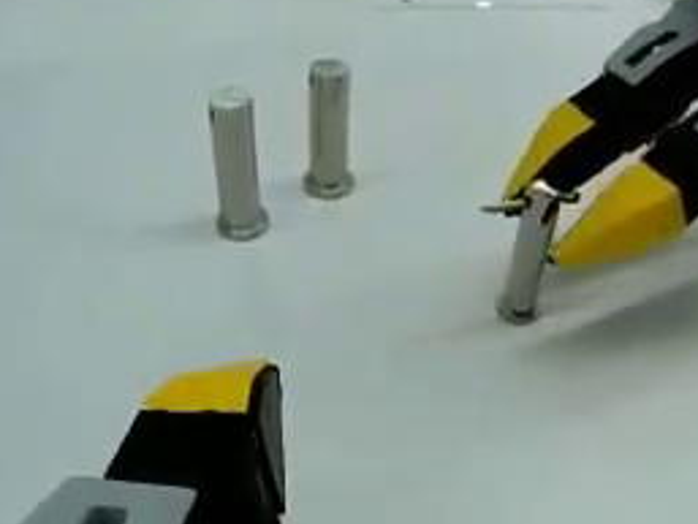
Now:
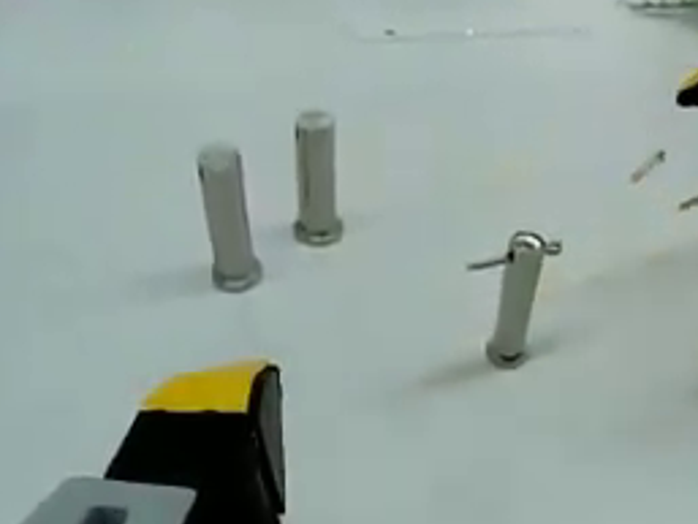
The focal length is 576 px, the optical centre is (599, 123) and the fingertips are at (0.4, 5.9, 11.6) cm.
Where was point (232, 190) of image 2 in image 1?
[242, 140]
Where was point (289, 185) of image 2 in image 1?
[300, 138]
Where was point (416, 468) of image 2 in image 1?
[422, 425]
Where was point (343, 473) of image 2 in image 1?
[347, 429]
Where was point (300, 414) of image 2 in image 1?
[306, 380]
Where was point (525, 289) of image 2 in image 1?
[537, 246]
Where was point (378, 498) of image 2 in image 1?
[382, 456]
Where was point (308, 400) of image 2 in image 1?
[313, 352]
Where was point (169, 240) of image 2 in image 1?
[177, 191]
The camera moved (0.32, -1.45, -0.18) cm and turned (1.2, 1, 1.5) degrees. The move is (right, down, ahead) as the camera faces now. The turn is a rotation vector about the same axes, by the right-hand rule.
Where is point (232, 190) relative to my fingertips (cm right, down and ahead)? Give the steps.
In image 1: (242, 140)
Lens distortion: too large to triangulate
Depth: about 20.0 cm
Right of the camera: about -15.0 cm
Down from the camera: about 2.8 cm
Offset = (right, down, depth) - fingertips = (-15.0, 2.8, 20.0) - (0.4, 5.9, 11.6) = (-15.4, -3.1, 8.4) cm
If I closed now, would that point be between the fingertips? no
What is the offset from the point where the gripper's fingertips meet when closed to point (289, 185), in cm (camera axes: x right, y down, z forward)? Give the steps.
In image 1: (300, 138)
Lens distortion: too large to triangulate
Depth: about 29.2 cm
Right of the camera: about -17.6 cm
Down from the camera: about 3.6 cm
Offset = (right, down, depth) - fingertips = (-17.6, 3.6, 29.2) - (0.4, 5.9, 11.6) = (-18.0, -2.3, 17.6) cm
If I closed now, would that point be between the fingertips? no
